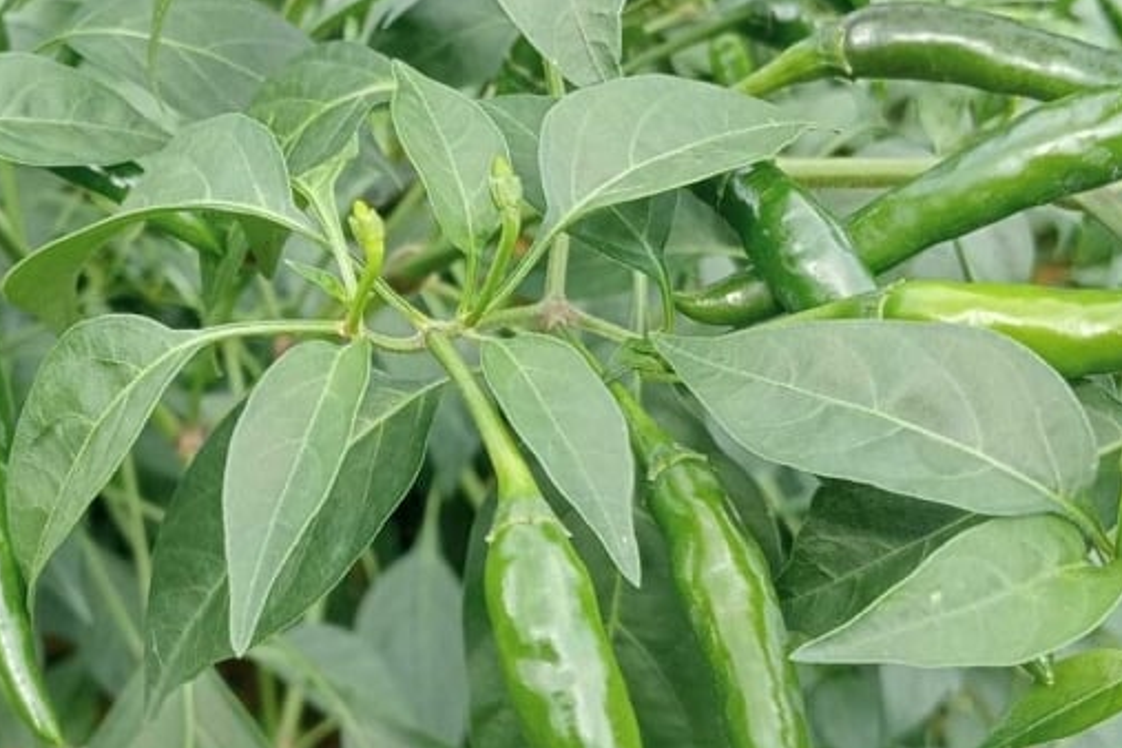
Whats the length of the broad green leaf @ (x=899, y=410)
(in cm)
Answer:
7.5 centimetres
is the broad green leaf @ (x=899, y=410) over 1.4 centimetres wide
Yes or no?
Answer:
Yes
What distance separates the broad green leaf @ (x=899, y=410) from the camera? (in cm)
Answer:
41.4 centimetres
